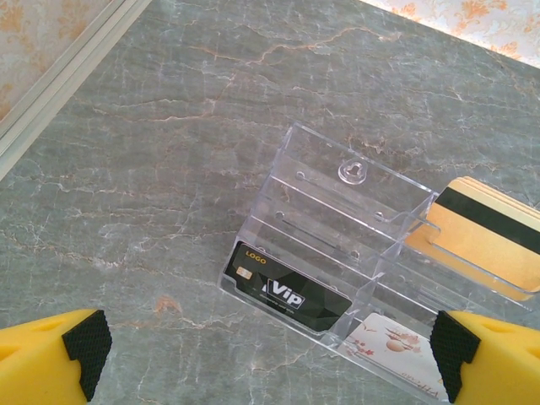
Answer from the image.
The black card at (286, 288) sits 24.0 centimetres from the camera.
The distance from the camera to the pale card at (391, 345) is 23.2 centimetres.
In this image, the depth of the tan-gold card at (480, 240) is roughly 20.5 centimetres.
The pale card at (391, 345) lies at a distance from the point at (162, 281) of about 17.6 centimetres.
The estimated depth of the point at (187, 369) from the camera is 23.8 centimetres.
